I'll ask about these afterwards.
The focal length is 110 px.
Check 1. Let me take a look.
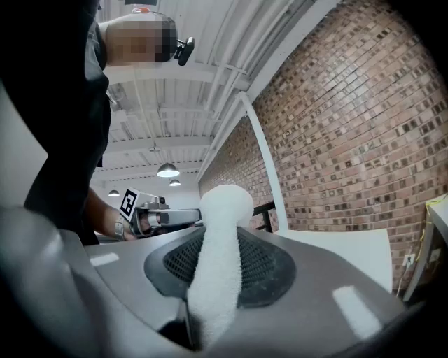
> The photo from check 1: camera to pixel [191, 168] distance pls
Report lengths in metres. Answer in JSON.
{"estimate_m": 4.40}
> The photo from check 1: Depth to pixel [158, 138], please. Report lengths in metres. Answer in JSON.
{"estimate_m": 2.31}
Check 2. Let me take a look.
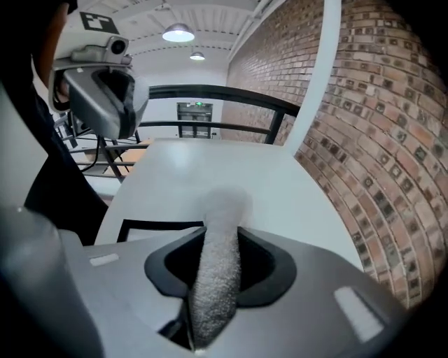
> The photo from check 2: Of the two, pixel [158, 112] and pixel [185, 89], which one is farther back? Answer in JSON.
{"estimate": "pixel [158, 112]"}
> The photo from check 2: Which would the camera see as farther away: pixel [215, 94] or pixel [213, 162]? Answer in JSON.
{"estimate": "pixel [215, 94]"}
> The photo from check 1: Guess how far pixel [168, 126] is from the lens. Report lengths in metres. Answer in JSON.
{"estimate_m": 2.14}
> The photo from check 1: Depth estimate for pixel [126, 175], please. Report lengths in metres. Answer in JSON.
{"estimate_m": 3.12}
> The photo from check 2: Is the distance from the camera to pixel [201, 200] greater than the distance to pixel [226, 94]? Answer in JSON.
{"estimate": false}
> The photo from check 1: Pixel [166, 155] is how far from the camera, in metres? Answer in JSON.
{"estimate_m": 3.32}
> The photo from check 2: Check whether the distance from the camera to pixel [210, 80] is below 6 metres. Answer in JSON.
{"estimate": true}
